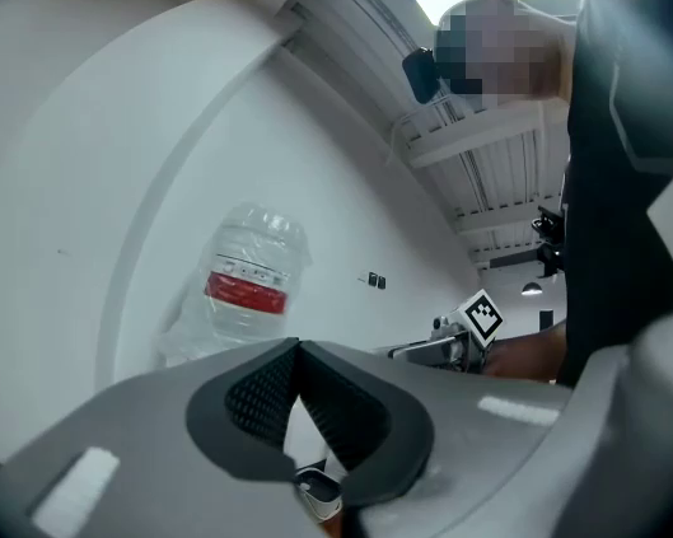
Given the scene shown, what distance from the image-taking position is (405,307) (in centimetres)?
177.4

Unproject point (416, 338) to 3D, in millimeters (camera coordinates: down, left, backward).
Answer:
(744, -836, -1915)

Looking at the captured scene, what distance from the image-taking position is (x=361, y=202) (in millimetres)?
1422

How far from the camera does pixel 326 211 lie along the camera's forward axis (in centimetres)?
116.8

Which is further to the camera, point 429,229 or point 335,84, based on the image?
point 429,229

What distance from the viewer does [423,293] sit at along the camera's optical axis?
206.8 centimetres

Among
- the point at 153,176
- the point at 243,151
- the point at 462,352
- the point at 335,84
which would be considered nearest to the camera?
the point at 462,352

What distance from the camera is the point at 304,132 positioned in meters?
1.058

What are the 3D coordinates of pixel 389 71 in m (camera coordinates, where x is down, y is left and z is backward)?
(-1.802, -0.529, -1.207)

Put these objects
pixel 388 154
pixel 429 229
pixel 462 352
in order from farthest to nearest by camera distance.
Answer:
pixel 429 229
pixel 388 154
pixel 462 352

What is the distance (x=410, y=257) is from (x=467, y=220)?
7.624 ft

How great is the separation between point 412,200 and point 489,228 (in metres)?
2.069

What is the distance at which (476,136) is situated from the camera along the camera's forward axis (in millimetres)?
1378

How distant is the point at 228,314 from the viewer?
386 millimetres

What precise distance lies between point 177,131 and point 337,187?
101.2 centimetres

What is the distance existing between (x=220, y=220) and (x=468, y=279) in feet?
15.132

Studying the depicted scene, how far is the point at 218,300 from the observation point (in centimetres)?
38.4

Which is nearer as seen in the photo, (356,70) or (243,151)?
(243,151)

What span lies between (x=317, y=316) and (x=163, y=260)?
794 mm

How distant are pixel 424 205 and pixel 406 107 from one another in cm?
122.3

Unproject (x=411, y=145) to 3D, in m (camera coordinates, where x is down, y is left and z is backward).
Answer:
(-1.452, -0.920, -1.935)

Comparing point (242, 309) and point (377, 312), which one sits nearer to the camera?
point (242, 309)

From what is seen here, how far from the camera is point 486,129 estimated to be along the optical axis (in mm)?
1292
